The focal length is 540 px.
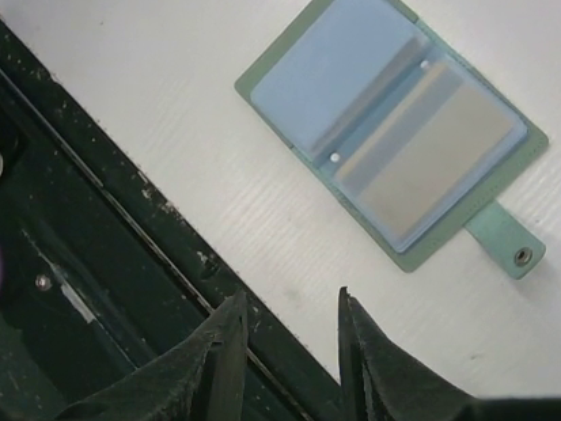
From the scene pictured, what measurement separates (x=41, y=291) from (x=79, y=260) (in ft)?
0.130

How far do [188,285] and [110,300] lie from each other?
0.200 ft

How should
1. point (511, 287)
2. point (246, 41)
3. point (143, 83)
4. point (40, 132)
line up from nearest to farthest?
point (511, 287)
point (246, 41)
point (143, 83)
point (40, 132)

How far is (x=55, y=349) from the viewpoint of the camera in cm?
38.6

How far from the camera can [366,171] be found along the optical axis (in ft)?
0.992

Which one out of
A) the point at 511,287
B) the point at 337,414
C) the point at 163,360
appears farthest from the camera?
the point at 337,414

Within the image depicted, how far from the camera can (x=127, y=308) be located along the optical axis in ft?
1.208

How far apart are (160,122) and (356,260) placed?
0.531 feet

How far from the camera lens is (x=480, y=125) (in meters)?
0.280

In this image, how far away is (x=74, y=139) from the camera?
0.396 meters

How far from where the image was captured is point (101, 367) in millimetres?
370

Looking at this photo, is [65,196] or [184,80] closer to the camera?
[184,80]

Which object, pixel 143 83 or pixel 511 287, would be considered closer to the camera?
pixel 511 287

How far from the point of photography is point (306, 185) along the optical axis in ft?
1.060

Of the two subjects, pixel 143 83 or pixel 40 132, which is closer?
pixel 143 83

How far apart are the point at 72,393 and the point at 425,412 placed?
36.5cm

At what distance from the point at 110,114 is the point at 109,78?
26mm

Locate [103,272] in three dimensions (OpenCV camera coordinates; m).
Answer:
(-0.123, 0.043, 0.377)

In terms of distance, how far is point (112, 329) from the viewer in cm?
37.1

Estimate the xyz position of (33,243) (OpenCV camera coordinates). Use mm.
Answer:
(-180, 25, 399)

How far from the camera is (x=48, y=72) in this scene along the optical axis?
0.408m

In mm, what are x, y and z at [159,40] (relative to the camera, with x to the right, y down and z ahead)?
(-81, -114, 370)

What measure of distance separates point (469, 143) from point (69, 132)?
279 mm
